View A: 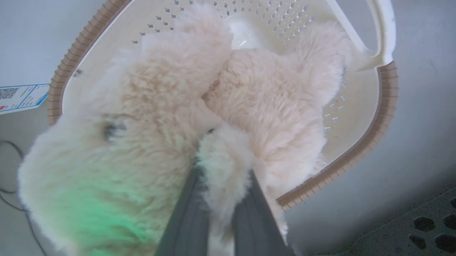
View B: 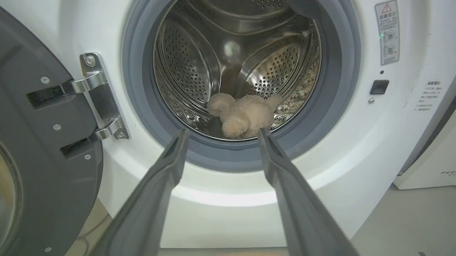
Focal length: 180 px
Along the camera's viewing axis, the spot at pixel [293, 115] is 363 mm out.
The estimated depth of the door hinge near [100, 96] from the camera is 258 mm.
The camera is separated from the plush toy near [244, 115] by 489 mm.
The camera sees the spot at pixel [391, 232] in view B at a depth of 508 mm.
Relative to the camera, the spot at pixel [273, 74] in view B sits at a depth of 648 mm.
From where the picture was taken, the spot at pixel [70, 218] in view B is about 253 mm away.
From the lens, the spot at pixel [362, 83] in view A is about 160 mm away.
